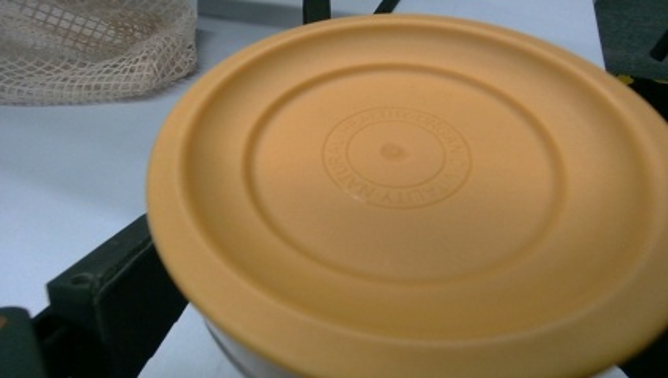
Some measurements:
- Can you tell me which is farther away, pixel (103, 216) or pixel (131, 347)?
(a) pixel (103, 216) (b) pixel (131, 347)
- a
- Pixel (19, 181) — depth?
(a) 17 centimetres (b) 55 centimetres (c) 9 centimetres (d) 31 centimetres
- a
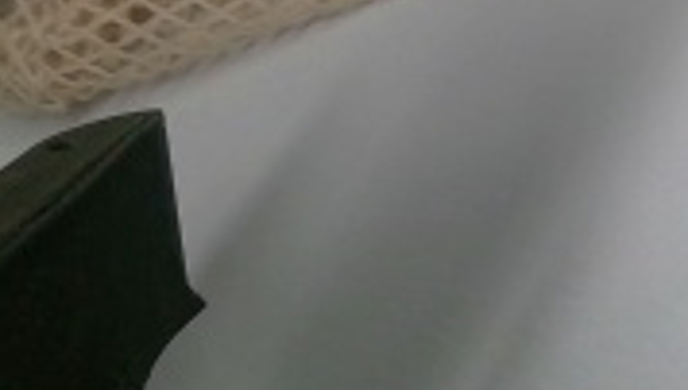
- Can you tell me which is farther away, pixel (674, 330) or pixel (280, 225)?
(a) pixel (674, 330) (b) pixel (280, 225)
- b
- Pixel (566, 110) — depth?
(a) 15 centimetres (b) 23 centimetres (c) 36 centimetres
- a
